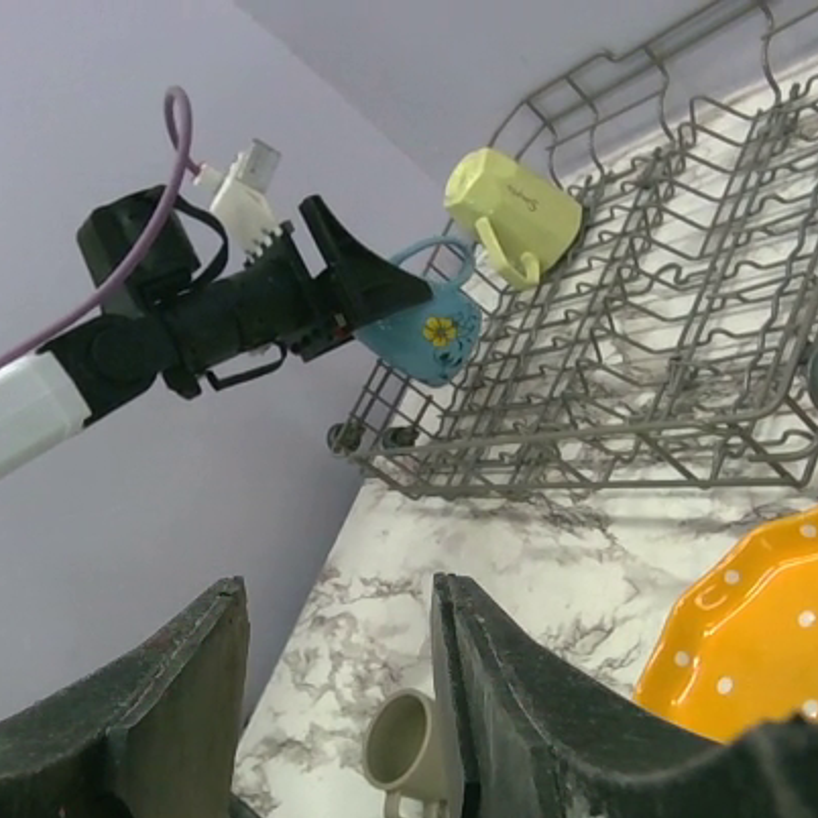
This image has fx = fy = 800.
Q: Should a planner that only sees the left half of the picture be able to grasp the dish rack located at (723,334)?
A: No.
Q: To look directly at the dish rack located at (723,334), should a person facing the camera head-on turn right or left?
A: Left.
